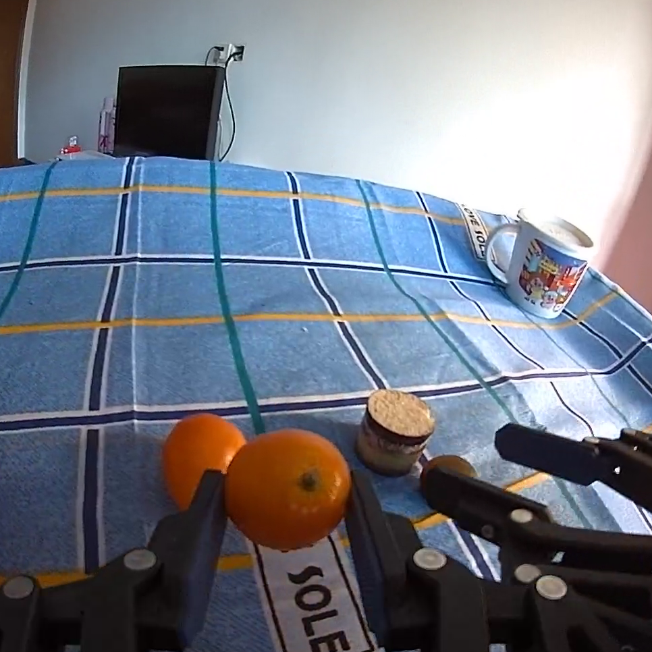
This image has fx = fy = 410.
<question>If this photo were rotated 90 degrees clockwise, would the printed mug @ [549, 258] end up nearer the bottom or top?</question>
<answer>Bottom.</answer>
<question>If a text caption were centered exactly between the orange @ [287, 483] and the printed mug @ [549, 258], on which side of the caption would the orange @ [287, 483] be: right or left?</question>
<answer>Left.</answer>
<question>If you read the image row by row starting at the bottom edge, which of the orange @ [287, 483] or the printed mug @ [549, 258] comes up first?</question>
<answer>The orange.</answer>
<question>Advising a photographer using on-camera flash on two matching objects: which risks being underexposed, the orange @ [287, 483] or the printed mug @ [549, 258]?</question>
<answer>The printed mug.</answer>
